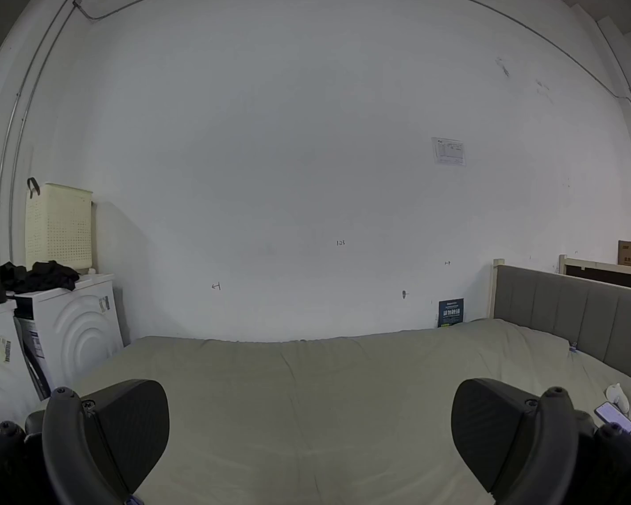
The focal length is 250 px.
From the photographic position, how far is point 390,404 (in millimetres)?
630

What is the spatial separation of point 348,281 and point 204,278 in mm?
750

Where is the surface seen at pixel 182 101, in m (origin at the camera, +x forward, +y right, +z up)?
(1.173, -0.772, 0.891)

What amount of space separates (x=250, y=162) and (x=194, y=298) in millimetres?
772

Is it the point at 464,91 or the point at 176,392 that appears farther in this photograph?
the point at 464,91

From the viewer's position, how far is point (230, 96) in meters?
1.190

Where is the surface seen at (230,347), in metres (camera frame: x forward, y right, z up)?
(1.078, -0.399, -0.443)

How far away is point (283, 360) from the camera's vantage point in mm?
954

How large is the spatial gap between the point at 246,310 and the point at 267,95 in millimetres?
1169

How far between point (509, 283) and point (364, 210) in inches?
35.90

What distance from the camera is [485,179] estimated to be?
1.282 m

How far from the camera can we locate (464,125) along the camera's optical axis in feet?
4.142

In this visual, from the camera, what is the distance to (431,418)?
0.539 m

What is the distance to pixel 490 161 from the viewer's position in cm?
127.7

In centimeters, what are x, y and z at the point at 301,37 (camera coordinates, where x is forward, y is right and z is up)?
(119.2, -7.9, 133.8)

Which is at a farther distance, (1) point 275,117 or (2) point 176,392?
(1) point 275,117

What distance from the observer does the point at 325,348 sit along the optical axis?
106.3 centimetres

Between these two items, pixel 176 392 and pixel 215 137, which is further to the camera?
pixel 215 137

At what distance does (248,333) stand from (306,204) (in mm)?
727

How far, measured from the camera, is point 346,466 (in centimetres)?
41.4

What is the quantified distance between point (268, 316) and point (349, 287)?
0.442 m
